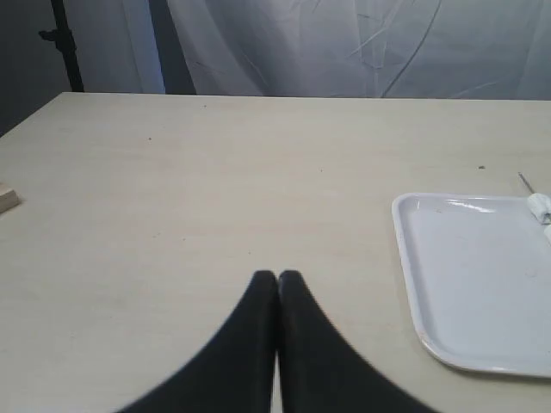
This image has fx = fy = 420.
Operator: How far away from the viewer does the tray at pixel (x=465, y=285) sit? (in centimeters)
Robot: 33.6cm
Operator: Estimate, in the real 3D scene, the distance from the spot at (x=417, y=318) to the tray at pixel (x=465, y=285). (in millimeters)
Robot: 61mm
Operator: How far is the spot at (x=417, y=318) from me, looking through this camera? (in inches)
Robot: 11.9in
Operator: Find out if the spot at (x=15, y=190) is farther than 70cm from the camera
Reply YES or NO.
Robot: NO
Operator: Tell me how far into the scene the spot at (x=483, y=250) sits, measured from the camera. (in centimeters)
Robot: 36.9cm
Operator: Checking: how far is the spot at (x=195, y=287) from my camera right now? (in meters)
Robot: 0.341m
